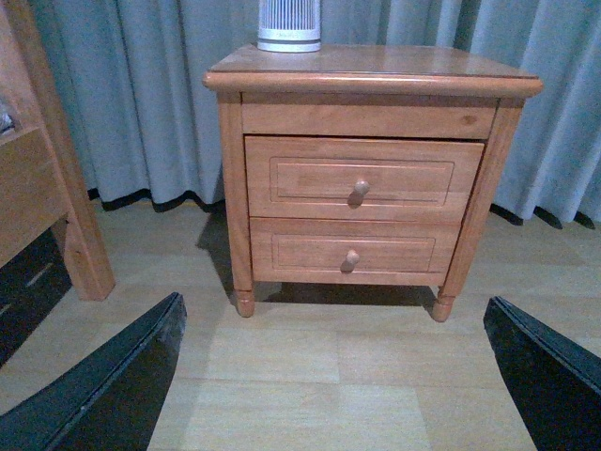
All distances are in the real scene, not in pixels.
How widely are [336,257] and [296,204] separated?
131mm

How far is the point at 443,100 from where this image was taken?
527 mm

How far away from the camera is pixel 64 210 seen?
0.655 m

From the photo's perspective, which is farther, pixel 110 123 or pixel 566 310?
pixel 110 123

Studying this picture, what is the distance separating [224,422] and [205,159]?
0.665m

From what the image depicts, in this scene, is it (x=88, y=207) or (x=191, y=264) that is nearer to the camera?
(x=88, y=207)

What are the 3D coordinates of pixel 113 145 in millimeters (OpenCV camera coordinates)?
(-510, -234, 1015)

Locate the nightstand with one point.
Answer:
(376, 79)

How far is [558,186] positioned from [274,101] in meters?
0.950

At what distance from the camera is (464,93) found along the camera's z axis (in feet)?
1.669

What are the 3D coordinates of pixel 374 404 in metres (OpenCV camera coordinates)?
(0.123, 0.289, 0.622)

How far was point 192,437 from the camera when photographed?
0.569 m

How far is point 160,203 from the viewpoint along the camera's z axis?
109.1 centimetres

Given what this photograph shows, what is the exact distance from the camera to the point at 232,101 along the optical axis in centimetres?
52.6

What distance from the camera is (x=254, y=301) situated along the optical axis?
827 millimetres

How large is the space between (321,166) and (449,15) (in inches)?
20.81

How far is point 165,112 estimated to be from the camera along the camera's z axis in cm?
97.6

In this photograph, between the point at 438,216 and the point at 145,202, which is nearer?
the point at 438,216

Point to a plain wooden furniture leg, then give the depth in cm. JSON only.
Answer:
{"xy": [66, 188], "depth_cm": 64.8}
